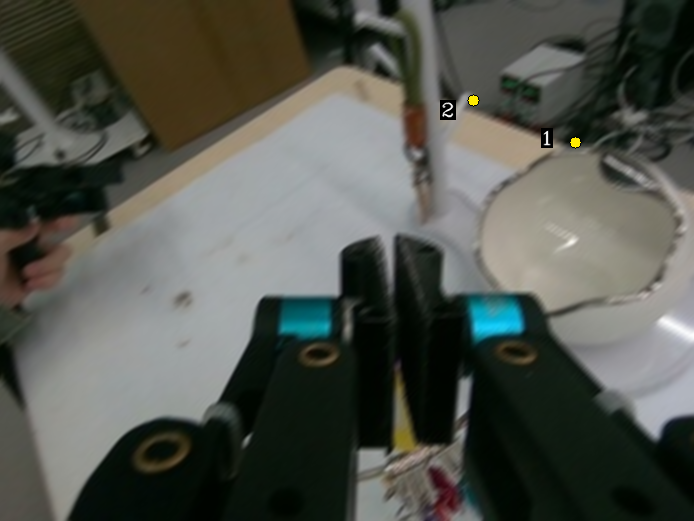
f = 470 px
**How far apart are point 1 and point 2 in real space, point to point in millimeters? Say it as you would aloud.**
Four hundred fifty-nine millimetres

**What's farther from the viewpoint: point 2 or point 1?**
Point 2

